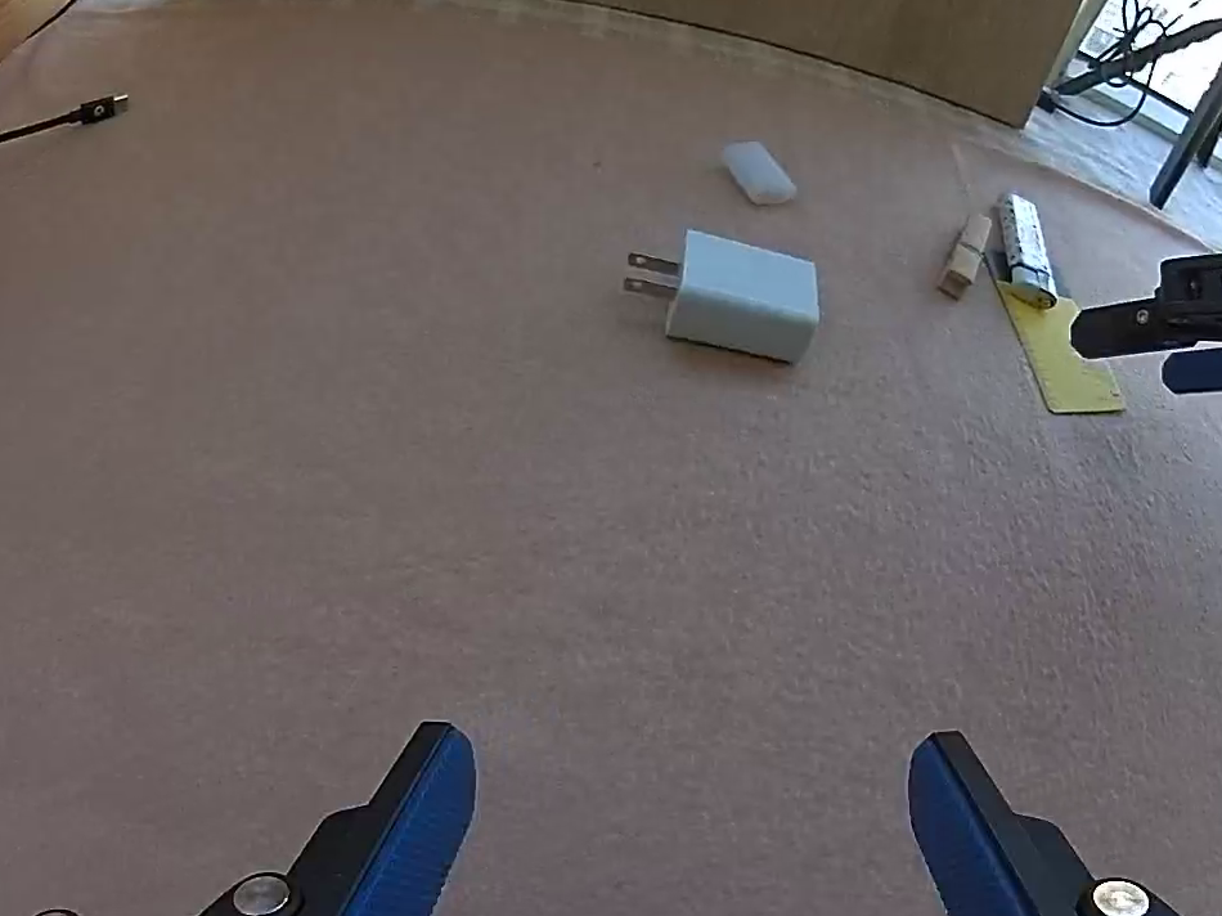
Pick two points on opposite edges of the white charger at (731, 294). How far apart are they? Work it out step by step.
Physical size ≈ 6.2 cm
Opposite edges: (636, 274), (818, 314)
Size in the image = √((818 - 636)² + (314 - 274)²) = 186 px
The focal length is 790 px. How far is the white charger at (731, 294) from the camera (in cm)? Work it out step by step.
Depth = focal length · physical size / size in the image = 790 · 6.2 / 186 = 26.3 cm
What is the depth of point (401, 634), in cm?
18.5
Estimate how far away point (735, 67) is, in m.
0.38
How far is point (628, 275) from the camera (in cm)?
25.8
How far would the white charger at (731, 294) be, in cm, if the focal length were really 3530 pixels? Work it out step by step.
Depth = focal length · physical size / size in the image = 3530 · 6.2 / 186 = 117.7 cm
